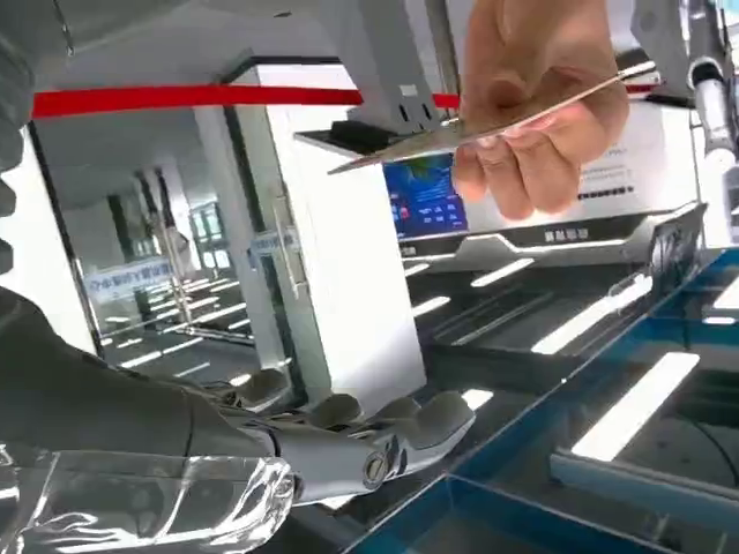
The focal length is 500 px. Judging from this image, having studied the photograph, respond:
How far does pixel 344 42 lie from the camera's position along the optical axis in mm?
1370

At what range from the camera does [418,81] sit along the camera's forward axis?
137.2 cm

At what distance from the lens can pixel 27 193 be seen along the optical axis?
2609 millimetres

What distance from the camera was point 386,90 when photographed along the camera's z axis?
1.314m
